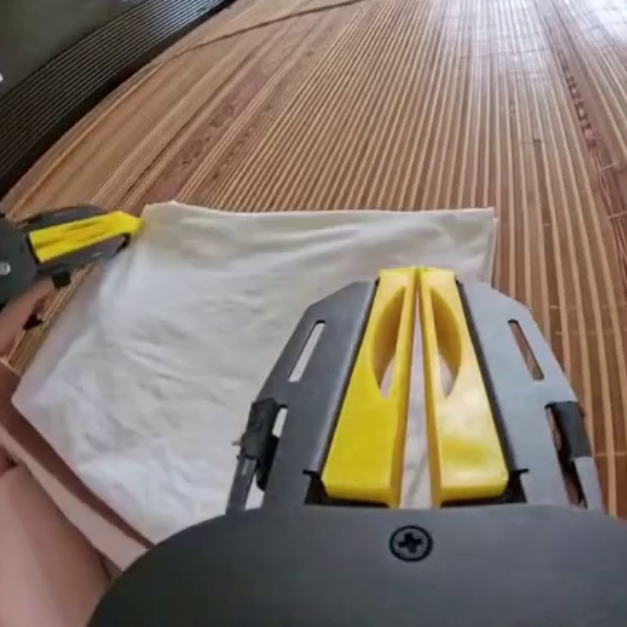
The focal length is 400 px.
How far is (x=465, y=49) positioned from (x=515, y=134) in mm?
302

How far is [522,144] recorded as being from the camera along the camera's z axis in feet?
1.247

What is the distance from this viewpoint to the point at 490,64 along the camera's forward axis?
49.8 centimetres

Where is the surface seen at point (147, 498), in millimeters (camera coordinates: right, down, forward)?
(-148, 161, 328)

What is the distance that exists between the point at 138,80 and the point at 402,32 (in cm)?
110.2

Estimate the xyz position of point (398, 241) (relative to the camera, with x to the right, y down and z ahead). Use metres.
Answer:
(0.079, -0.067, 0.371)

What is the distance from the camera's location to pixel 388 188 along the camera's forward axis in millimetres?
430

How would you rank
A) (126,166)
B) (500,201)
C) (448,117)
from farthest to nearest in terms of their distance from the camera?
1. (126,166)
2. (448,117)
3. (500,201)

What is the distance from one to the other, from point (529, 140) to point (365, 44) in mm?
520

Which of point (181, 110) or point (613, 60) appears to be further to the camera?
point (181, 110)

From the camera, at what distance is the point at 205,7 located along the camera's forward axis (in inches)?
81.53

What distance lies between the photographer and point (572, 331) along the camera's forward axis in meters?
0.254

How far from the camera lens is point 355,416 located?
76 millimetres

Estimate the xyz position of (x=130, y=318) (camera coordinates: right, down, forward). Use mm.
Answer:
(-219, 13, 471)

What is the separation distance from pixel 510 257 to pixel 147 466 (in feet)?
1.197

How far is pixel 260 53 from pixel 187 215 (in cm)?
66.5

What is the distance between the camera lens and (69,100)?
155.7 cm

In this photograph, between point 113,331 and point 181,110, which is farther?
point 181,110

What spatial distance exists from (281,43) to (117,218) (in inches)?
28.43

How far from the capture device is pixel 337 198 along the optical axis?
1.501 ft

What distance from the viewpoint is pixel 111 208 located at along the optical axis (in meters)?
0.721

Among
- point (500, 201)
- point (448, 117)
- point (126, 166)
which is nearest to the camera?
point (500, 201)

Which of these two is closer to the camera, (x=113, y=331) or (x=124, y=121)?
(x=113, y=331)
